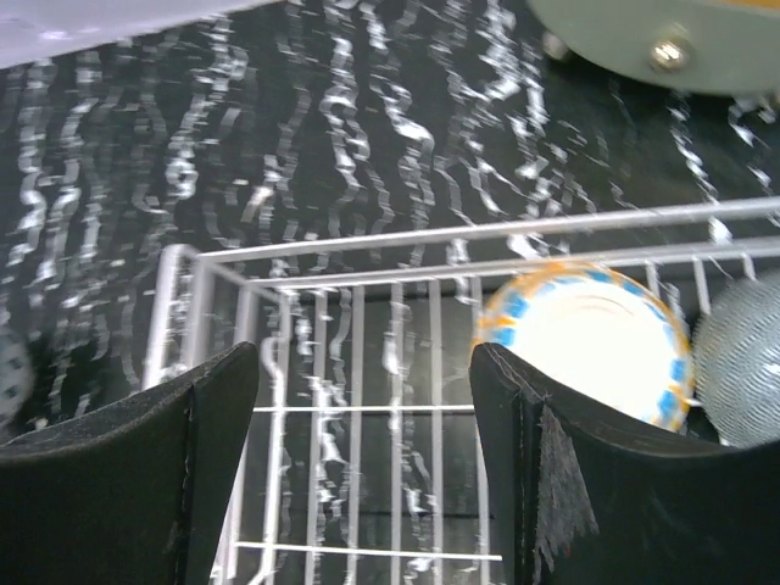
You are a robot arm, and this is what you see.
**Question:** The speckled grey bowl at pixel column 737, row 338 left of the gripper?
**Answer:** no

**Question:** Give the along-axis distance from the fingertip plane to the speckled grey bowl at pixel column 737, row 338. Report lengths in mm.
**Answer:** 49

